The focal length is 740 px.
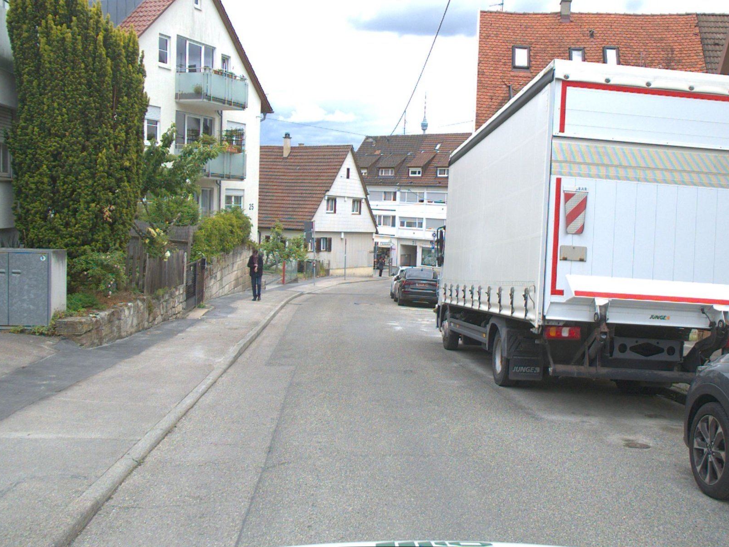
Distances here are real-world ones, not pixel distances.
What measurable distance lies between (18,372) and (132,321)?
16.0ft

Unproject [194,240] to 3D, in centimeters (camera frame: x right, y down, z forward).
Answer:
(-515, -95, 2259)

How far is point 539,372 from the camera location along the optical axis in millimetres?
9321

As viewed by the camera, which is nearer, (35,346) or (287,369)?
(35,346)

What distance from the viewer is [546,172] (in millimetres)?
7848

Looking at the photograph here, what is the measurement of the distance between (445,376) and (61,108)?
740 centimetres

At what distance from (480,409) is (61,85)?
852 centimetres

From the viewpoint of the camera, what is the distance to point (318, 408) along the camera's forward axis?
8065mm

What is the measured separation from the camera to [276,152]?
63278 mm

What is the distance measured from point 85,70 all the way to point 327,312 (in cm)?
1259

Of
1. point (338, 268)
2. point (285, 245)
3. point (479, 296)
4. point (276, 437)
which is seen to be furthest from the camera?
point (338, 268)

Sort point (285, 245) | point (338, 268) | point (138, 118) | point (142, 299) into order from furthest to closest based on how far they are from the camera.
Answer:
1. point (338, 268)
2. point (285, 245)
3. point (142, 299)
4. point (138, 118)

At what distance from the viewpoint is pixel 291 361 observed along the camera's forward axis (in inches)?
469

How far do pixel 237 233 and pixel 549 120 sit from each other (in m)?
20.7

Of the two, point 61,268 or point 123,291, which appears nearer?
point 61,268

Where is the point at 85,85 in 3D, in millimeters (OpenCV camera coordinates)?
(-4515, -2908, 12113)

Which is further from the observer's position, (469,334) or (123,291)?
(123,291)

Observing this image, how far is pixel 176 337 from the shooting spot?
45.3ft

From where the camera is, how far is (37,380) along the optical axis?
334 inches

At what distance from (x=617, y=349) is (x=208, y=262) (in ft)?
54.5

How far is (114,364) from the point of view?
33.1ft

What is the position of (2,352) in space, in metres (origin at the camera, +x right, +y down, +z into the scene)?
(-4.63, 0.97, 9.64)

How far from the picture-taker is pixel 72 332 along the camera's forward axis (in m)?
10.9
